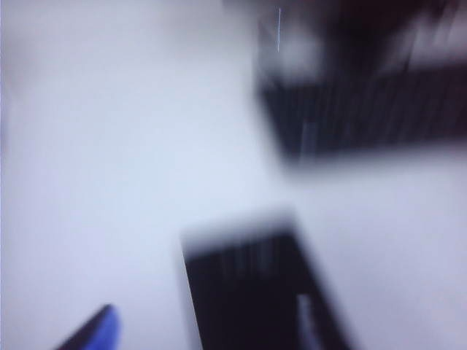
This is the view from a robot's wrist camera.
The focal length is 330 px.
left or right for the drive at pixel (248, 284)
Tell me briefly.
Right!
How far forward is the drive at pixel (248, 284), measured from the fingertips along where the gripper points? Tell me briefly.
Around 8.8 cm forward.
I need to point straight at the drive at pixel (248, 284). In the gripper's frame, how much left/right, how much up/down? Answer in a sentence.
Move the gripper 1.4 cm right and 8.6 cm down.
